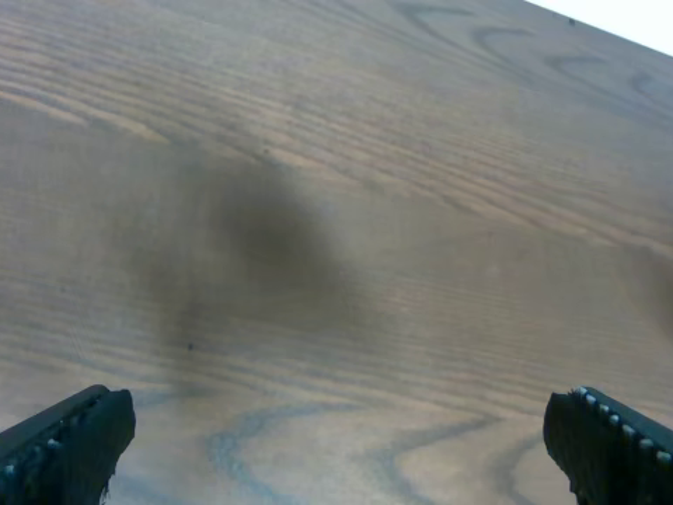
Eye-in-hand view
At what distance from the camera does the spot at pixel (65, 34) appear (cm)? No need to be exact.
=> about 37 centimetres
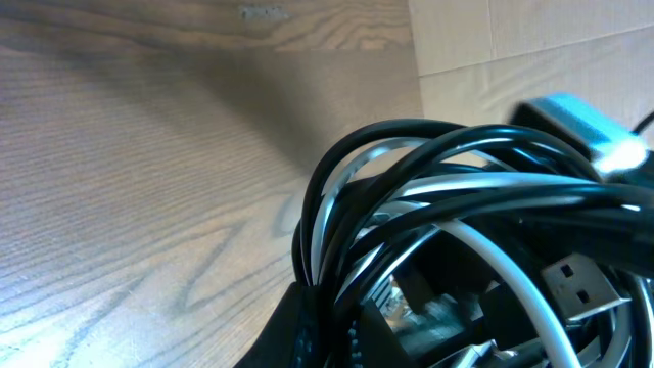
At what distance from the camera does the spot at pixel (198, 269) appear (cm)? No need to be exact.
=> about 32 centimetres
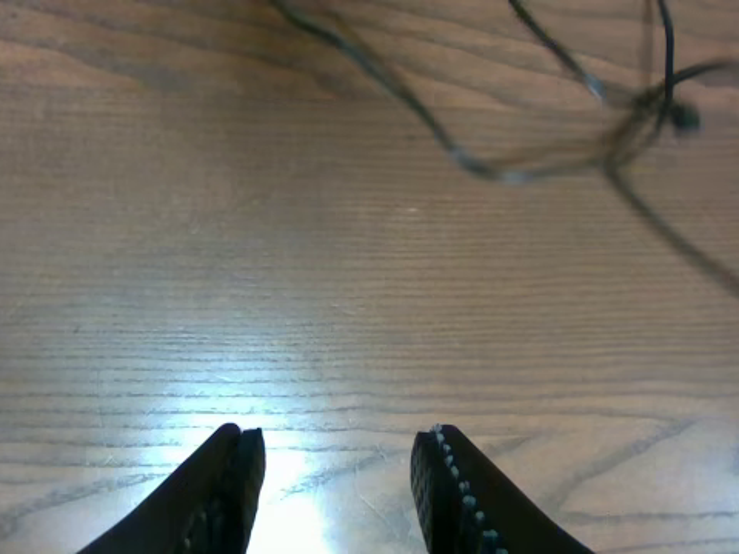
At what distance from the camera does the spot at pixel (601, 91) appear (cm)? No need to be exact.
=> about 28 centimetres
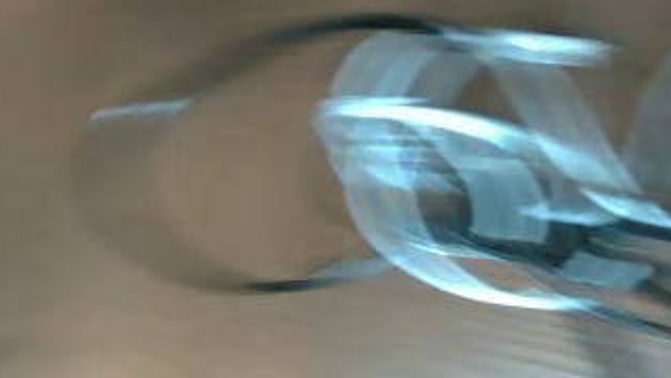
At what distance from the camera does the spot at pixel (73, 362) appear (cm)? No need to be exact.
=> about 32 centimetres
